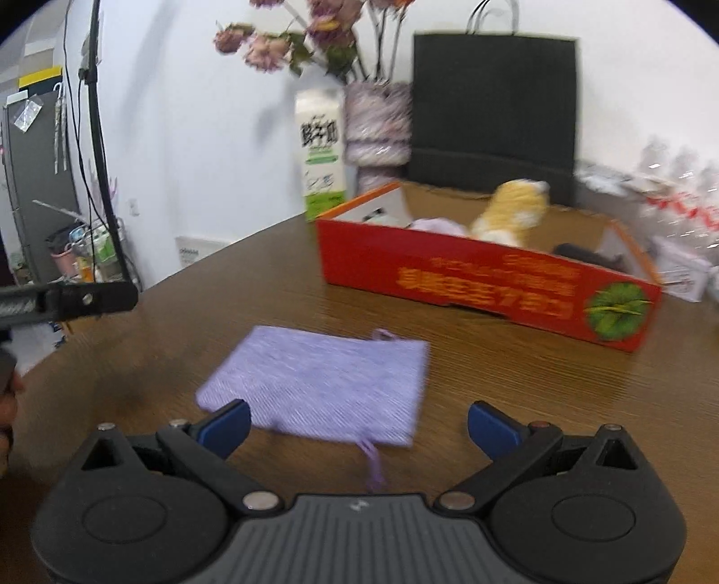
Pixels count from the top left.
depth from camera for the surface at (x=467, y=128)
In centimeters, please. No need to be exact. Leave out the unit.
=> 40
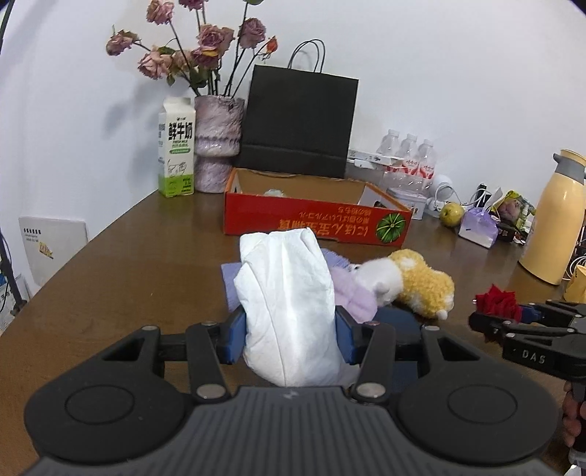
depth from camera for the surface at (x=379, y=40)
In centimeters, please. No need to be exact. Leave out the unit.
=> 59
